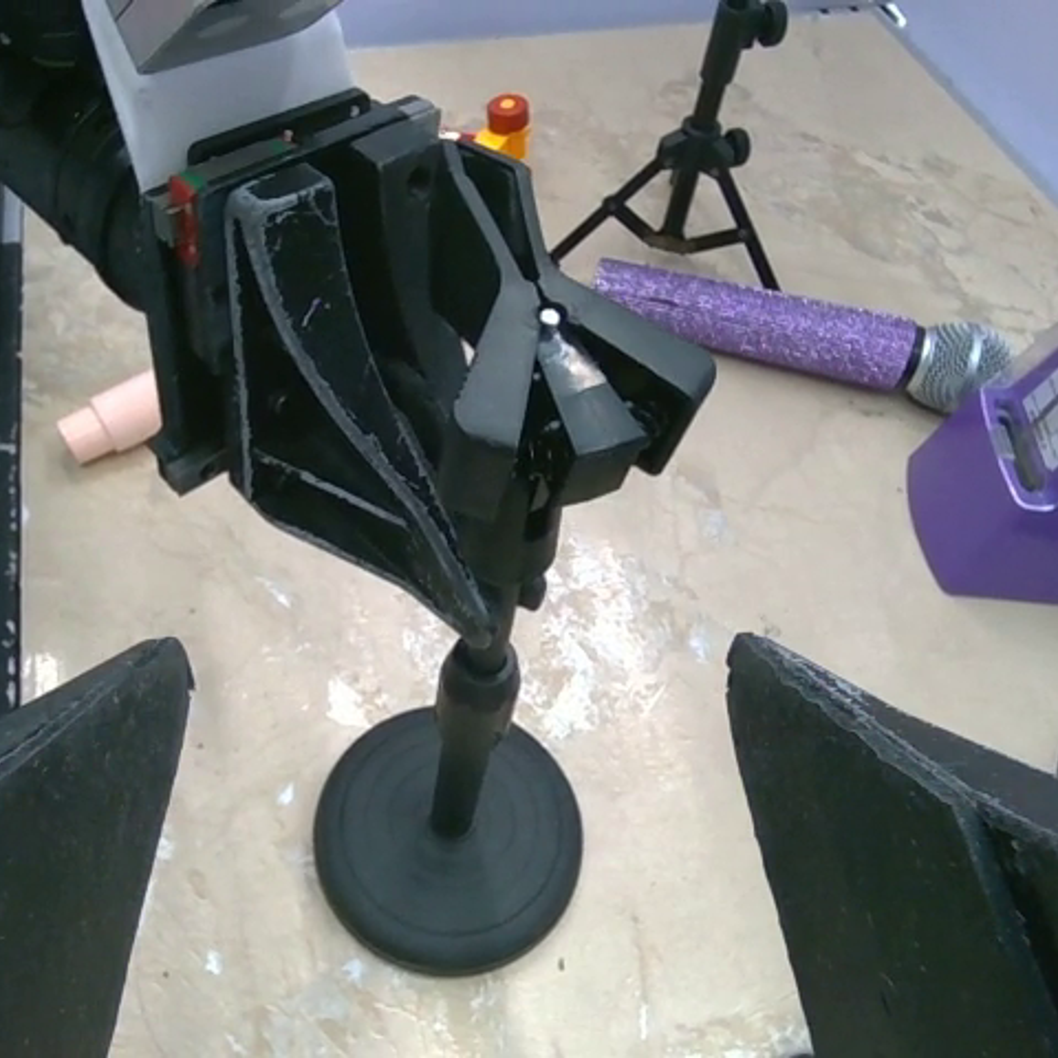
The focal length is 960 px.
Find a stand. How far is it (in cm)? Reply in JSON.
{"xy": [702, 148], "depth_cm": 53.8}
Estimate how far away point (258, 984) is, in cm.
36.2
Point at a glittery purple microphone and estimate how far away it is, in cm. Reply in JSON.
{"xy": [856, 347], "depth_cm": 53.0}
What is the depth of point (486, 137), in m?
0.60
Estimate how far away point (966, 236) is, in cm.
65.0
